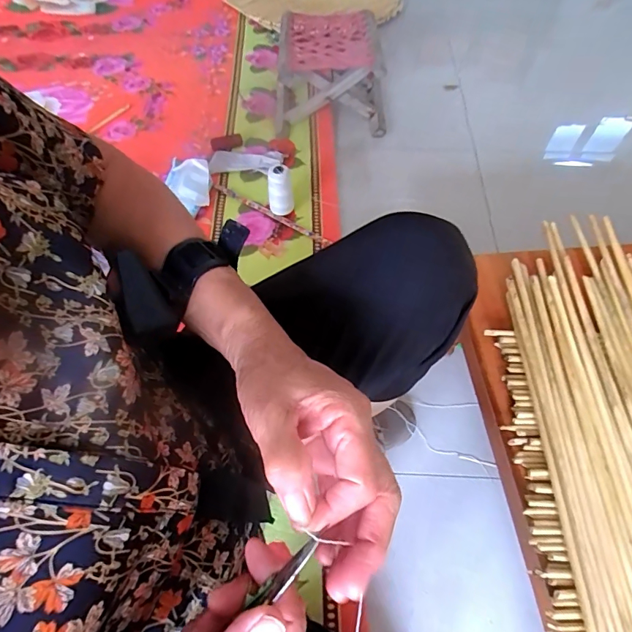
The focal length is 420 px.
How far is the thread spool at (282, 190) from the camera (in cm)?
89.9
